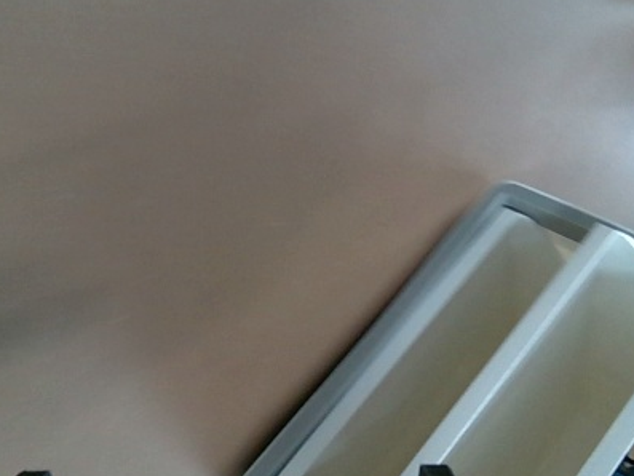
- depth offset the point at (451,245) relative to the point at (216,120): 18.6 cm
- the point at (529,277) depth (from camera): 43.6 cm
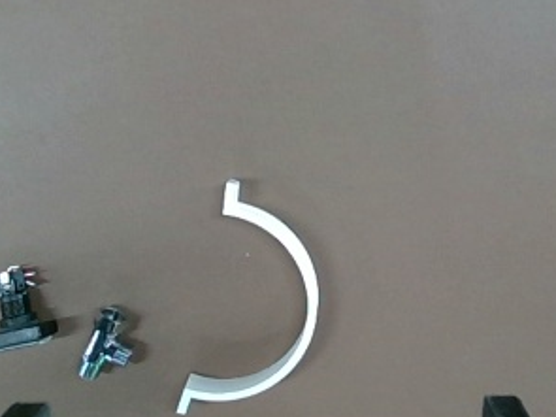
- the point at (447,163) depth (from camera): 57.7 cm
